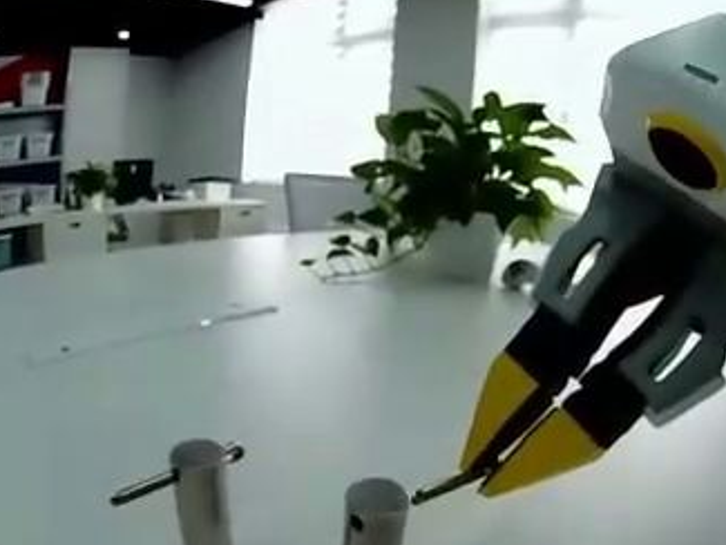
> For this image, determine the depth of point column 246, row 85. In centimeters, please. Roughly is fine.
432 centimeters
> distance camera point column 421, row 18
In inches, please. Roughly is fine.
110 inches
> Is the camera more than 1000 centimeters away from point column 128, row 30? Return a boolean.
false
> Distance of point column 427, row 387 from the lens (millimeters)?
366 millimeters
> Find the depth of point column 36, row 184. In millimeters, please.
3956 millimeters
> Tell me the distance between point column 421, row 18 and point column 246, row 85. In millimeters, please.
2119 millimeters
